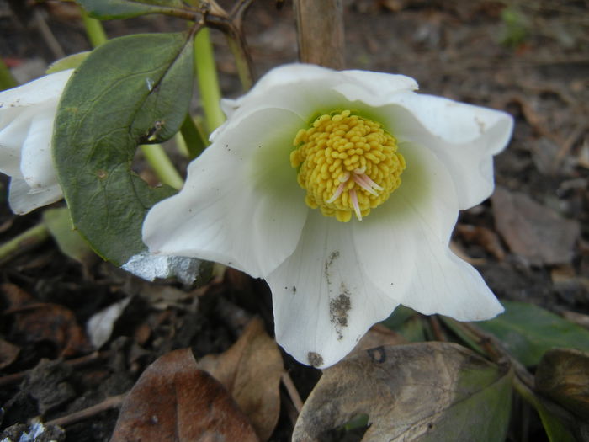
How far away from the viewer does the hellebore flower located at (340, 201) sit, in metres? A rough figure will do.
From where the picture was taken, the hellebore flower located at (340, 201) is about 0.14 m away.
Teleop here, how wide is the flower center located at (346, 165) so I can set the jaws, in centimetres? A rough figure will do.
To fit around the flower center located at (346, 165), the fingers should spread 2 cm.
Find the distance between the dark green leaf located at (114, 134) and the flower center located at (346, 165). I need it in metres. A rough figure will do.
The segment joining the dark green leaf located at (114, 134) and the flower center located at (346, 165) has a length of 0.05 m.
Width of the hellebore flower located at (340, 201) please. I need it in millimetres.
A grasp on the hellebore flower located at (340, 201) requires a jaw opening of about 68 mm.
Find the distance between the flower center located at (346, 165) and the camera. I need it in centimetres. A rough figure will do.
The camera sees the flower center located at (346, 165) at a depth of 14 cm.
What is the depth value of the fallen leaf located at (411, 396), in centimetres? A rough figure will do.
The fallen leaf located at (411, 396) sits 14 cm from the camera.
